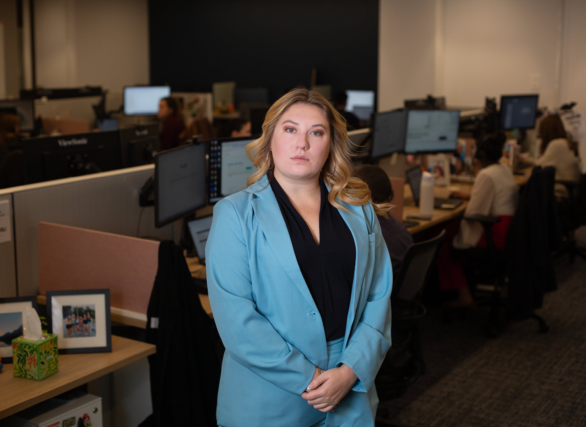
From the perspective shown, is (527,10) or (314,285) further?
(527,10)

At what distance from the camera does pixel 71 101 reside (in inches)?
247

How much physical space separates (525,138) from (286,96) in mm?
4775

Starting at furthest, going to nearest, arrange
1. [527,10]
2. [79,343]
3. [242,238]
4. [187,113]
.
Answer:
[187,113] → [527,10] → [79,343] → [242,238]

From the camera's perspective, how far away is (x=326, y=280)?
52.6 inches

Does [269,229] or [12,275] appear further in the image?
[12,275]

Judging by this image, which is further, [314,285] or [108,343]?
[108,343]

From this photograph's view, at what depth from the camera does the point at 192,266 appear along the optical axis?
2.41m

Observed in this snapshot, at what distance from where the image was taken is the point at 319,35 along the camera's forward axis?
26.7 ft

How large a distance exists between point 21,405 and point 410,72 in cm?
624

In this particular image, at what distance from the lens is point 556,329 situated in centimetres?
347

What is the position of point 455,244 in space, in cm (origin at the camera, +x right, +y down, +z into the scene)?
(98, 19, 346)

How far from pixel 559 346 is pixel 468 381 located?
757 mm

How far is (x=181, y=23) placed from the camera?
31.6 ft

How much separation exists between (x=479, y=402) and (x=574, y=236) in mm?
3051

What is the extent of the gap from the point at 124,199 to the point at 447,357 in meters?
1.89

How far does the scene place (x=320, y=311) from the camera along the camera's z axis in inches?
52.2

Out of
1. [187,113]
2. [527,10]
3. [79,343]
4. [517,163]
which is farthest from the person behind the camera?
[187,113]

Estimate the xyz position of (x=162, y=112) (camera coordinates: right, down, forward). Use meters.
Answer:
(-1.35, -1.05, 5.93)

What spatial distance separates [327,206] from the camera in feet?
4.70

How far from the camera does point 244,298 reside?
1.28 meters

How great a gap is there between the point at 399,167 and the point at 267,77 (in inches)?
200

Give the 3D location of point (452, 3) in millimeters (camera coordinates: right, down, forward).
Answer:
(1894, -2494, 6777)
